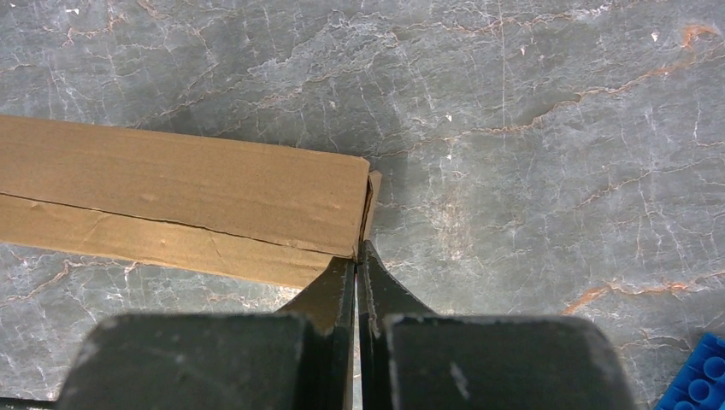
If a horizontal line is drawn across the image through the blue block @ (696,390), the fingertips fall above it.
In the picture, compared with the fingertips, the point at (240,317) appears lower.
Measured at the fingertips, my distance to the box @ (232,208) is 5.1 centimetres.
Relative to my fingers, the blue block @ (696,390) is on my right.
